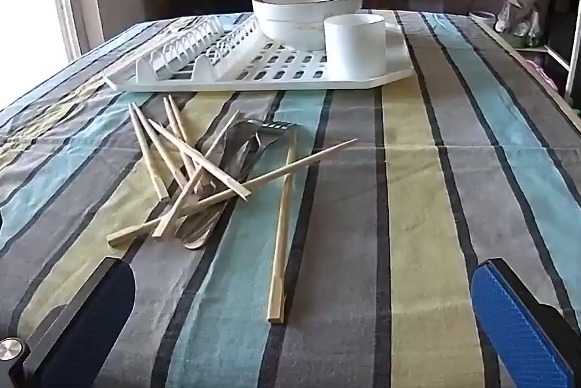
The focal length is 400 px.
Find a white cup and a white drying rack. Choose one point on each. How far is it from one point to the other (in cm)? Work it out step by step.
White cup: pixel (355, 44), depth ≈ 40.7 cm
White drying rack: pixel (238, 80), depth ≈ 44.7 cm
Difference across the image ≈ 13.2 cm
Depth difference = 44.7 - 40.7 = 4.0 cm
Total distance = sqrt(difference across the image^2 + depth difference^2) = sqrt(13.2^2 + 4.0^2) = 13.8 cm
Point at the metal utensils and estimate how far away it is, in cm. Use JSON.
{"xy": [251, 135], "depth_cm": 33.5}
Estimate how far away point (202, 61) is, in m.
0.443
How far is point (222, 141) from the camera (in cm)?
33.3
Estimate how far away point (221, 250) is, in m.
0.231
